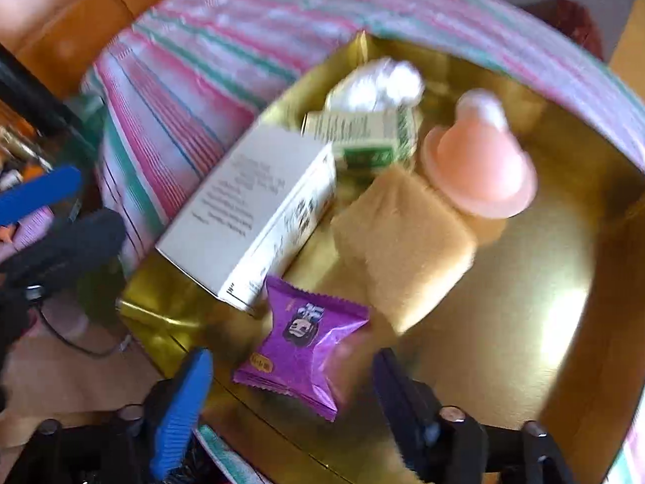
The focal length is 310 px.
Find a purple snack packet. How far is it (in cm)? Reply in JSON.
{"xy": [305, 350], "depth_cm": 13.0}
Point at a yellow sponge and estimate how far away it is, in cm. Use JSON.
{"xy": [407, 240], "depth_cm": 13.2}
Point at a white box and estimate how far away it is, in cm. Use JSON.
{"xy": [242, 216], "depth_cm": 14.0}
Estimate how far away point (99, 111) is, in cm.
35.0
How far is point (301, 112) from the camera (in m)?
0.189
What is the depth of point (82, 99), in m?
0.393
